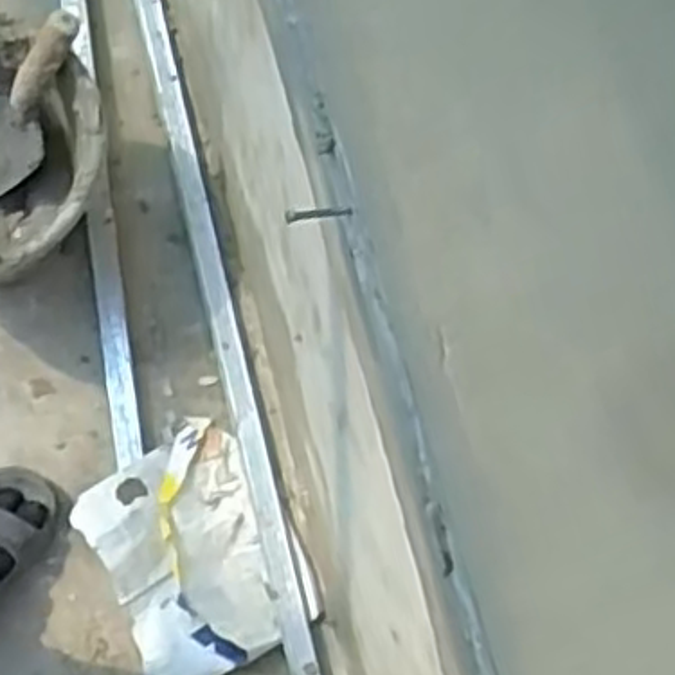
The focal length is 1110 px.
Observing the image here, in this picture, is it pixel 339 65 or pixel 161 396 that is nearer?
pixel 339 65

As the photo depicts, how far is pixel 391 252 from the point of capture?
49.4 cm

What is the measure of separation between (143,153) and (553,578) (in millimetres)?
924

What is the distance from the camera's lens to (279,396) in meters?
1.226

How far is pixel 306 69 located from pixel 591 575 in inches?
10.38

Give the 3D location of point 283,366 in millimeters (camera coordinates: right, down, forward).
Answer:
(-60, 32, 1232)

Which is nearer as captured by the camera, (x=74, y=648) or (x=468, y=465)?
(x=468, y=465)

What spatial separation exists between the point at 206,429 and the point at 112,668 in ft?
0.895

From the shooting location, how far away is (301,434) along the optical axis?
1.214m

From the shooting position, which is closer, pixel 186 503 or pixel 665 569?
pixel 665 569

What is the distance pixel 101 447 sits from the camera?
3.953 ft

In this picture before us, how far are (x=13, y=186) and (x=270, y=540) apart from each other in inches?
19.17

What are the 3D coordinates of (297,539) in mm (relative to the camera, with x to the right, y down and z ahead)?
(-43, 218, 1198)

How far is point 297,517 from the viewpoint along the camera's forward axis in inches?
47.32

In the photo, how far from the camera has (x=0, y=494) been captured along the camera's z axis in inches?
45.39

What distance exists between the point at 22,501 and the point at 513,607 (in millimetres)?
793

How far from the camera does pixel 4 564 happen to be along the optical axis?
1.120 meters

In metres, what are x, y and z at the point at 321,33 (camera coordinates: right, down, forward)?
(-0.008, -0.144, 0.526)

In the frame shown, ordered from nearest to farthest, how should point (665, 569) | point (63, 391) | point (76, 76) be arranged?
point (665, 569)
point (76, 76)
point (63, 391)

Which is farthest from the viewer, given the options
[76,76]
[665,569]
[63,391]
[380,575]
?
[63,391]

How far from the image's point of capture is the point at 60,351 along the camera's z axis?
1218mm

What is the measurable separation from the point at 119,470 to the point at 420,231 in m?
0.747

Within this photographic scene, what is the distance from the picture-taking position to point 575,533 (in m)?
0.483
